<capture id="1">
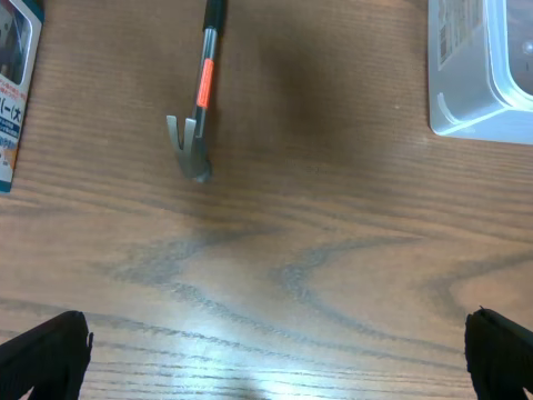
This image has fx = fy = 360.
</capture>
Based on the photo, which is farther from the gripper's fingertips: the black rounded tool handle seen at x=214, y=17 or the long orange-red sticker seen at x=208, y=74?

the black rounded tool handle

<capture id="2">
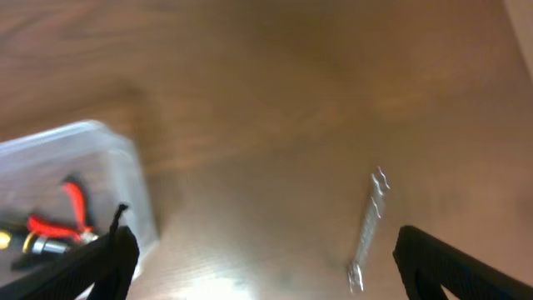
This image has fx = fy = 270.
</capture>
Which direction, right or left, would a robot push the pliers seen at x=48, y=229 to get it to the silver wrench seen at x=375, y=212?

right

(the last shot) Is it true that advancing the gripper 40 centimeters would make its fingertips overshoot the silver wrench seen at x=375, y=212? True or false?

true

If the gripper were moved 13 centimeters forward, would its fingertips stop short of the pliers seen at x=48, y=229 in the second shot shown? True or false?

true

